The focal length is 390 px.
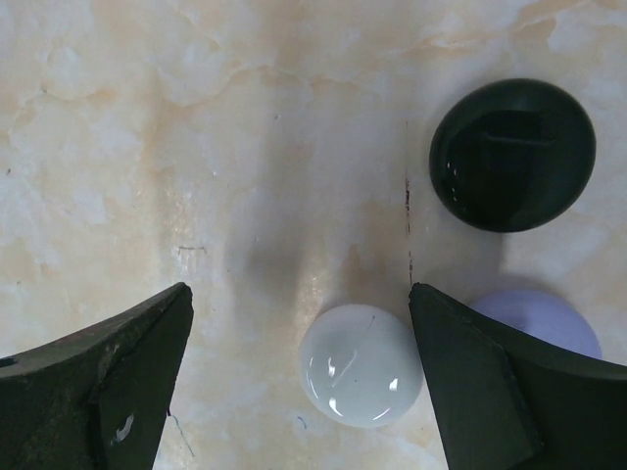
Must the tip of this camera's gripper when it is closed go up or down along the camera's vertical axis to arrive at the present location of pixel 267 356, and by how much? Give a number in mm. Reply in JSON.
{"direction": "down", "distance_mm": 34}

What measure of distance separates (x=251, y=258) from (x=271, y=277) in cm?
1.2

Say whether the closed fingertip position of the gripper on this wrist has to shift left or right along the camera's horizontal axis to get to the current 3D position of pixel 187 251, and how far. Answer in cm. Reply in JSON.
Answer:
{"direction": "left", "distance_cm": 5.3}

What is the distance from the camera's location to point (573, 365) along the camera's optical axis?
0.232 feet

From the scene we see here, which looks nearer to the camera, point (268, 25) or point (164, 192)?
point (268, 25)

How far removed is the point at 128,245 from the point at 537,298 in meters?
0.171

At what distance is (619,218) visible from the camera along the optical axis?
0.429ft

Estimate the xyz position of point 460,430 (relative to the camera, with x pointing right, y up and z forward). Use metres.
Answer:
(0.039, -0.051, 0.101)

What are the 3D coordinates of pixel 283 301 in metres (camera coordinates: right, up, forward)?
(-0.013, -0.027, 0.166)

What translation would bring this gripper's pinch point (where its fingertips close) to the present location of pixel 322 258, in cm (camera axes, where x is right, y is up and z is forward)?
(0.8, 1.2, 0.9)

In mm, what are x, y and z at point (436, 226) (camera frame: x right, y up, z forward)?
(47, 4, 145)

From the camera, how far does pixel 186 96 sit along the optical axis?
6.23 inches

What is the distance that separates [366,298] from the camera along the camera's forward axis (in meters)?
0.157

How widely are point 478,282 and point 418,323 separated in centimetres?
3.0

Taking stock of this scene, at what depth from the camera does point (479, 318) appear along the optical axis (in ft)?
0.347

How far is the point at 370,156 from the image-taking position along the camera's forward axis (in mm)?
146

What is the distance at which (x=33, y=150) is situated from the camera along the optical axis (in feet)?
0.595

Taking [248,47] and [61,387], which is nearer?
[61,387]

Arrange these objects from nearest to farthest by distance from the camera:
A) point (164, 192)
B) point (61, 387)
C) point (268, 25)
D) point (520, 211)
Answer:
point (61, 387) → point (520, 211) → point (268, 25) → point (164, 192)

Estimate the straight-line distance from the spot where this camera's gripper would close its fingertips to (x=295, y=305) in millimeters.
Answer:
19

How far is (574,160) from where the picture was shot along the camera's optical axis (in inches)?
4.48

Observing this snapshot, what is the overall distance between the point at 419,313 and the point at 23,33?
0.683 feet

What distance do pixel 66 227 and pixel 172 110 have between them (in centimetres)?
8.2

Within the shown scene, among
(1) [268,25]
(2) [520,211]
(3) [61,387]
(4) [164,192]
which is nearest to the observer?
(3) [61,387]

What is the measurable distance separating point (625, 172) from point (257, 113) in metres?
0.133

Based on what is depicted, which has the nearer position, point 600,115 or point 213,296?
point 600,115

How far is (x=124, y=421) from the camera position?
0.096 metres
